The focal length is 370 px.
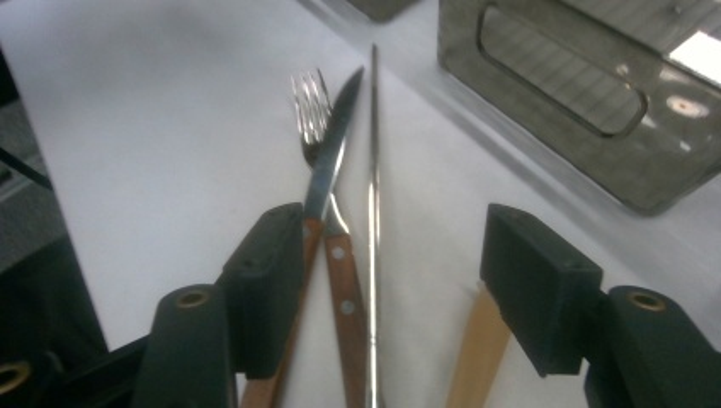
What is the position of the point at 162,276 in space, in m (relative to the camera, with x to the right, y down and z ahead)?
(-0.107, 0.039, 0.198)

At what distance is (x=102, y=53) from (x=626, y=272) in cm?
37.8

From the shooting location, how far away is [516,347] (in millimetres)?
160

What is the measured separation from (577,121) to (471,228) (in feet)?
0.226

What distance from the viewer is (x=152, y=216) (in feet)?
0.711

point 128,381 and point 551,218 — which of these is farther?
point 551,218

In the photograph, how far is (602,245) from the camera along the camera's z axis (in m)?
0.174

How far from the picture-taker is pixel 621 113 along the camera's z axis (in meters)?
0.199

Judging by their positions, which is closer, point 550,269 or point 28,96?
point 550,269

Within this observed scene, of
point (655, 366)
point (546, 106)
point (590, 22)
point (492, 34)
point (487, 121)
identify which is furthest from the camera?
point (492, 34)

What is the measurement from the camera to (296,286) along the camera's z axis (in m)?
0.091

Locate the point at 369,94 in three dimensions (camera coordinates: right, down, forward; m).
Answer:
(0.006, -0.069, 0.233)

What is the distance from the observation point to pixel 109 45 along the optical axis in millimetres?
293

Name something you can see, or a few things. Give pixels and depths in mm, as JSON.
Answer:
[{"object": "cutlery", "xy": [340, 281], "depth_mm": 174}]

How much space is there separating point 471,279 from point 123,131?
0.797 feet

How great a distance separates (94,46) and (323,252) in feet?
0.882

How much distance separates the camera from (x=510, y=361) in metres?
0.158

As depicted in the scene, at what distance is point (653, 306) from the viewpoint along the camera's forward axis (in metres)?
0.063
